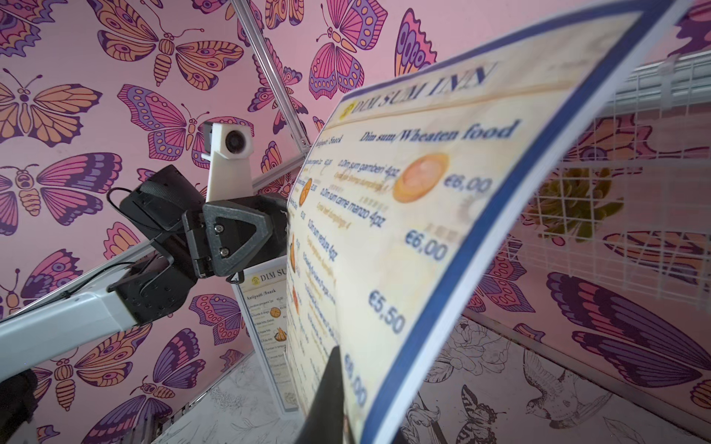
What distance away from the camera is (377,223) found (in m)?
0.079

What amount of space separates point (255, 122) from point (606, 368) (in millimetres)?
903

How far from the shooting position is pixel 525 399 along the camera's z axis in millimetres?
393

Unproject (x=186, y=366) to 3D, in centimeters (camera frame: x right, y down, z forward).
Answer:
(-47.1, 40.0, 72.1)

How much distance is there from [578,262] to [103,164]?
938 mm

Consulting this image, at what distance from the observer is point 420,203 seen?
0.066 metres

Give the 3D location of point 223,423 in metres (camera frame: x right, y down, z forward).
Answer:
(-0.293, 0.448, 0.582)

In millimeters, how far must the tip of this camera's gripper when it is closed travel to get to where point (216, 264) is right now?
182

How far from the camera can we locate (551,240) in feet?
1.190

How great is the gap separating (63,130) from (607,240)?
99.2cm

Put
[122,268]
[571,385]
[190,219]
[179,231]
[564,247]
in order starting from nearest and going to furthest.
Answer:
[190,219] → [179,231] → [122,268] → [564,247] → [571,385]

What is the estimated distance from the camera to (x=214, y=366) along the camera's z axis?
30.07 inches

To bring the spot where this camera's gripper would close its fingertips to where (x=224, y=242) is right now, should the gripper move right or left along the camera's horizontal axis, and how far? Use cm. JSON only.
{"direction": "left", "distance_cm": 11.4}

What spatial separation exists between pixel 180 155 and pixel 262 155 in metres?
0.208

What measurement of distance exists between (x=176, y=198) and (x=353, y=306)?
0.288 meters

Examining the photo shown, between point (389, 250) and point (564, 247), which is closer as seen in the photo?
point (389, 250)

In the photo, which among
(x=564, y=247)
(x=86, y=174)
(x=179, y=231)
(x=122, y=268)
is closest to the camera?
(x=179, y=231)

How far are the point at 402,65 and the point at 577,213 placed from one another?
0.318m

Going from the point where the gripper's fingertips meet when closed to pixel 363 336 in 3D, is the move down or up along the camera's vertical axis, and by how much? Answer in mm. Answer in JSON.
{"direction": "up", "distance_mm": 21}

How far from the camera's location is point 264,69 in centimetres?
72.1

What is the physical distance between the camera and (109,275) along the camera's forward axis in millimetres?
296

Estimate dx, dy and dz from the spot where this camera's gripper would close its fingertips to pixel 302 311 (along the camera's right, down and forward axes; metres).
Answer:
(-0.025, -0.006, 0.033)

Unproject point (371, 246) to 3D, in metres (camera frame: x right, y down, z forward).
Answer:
(0.007, 0.008, 0.077)

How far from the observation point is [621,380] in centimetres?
38.0

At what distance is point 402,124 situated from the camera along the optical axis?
93mm

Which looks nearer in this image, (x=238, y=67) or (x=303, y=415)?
(x=303, y=415)

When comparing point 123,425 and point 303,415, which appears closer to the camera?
point 303,415
